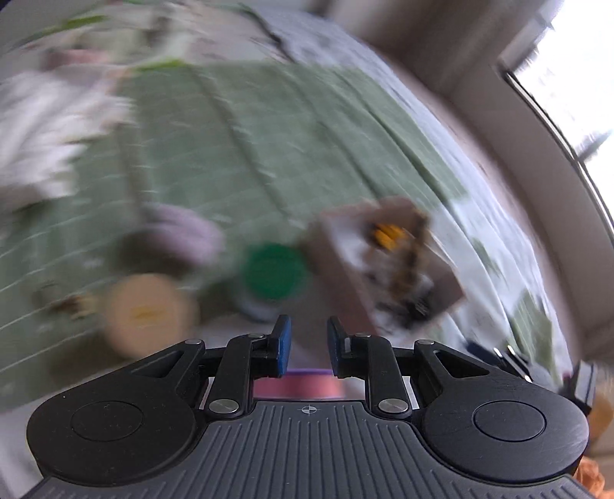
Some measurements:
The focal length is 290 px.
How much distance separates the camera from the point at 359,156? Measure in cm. 55.5 centimetres
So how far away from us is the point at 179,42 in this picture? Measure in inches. 20.0 inches
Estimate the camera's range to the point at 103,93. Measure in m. 0.343 metres
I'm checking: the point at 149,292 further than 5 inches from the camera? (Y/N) Y
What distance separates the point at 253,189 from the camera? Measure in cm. 42.1 centimetres
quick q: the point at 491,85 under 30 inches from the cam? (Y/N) N
